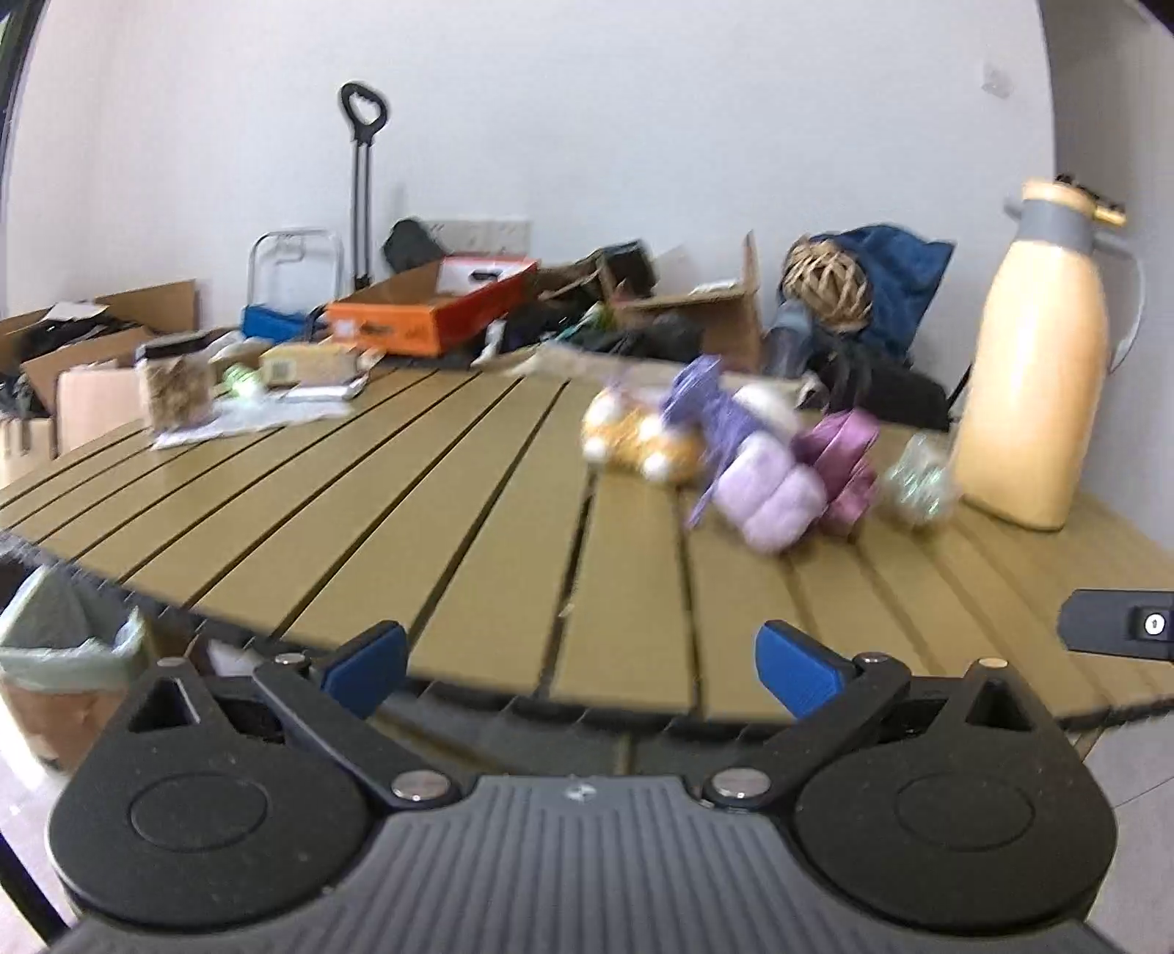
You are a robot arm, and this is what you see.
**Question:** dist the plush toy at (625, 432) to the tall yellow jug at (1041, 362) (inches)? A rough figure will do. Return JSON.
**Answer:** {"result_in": 15}

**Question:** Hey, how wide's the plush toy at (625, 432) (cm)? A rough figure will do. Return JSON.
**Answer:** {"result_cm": 5}

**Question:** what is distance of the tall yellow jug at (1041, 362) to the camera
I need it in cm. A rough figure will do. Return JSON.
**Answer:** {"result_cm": 34}

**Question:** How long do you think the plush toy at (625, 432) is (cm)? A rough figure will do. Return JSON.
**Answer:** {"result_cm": 9}

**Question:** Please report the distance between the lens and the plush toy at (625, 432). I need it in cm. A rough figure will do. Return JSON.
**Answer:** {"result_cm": 40}

